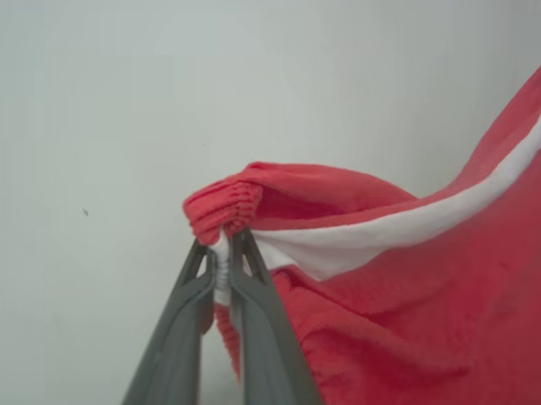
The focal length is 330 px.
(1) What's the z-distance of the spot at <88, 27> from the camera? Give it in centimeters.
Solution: The spot at <88, 27> lies at roughly 33.6 cm from the camera.
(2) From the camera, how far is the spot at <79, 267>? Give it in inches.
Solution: The distance between the lens and the spot at <79, 267> is 14.1 in.
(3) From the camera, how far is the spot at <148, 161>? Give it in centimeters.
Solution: The spot at <148, 161> has a depth from the camera of 39.3 cm.
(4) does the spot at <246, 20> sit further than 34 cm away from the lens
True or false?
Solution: true
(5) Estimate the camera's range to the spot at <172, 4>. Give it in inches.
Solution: The camera is separated from the spot at <172, 4> by 15.2 in.
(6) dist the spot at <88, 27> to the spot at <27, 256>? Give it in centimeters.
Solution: The estimated distance from the spot at <27, 256> to the spot at <88, 27> is 26.3 cm.
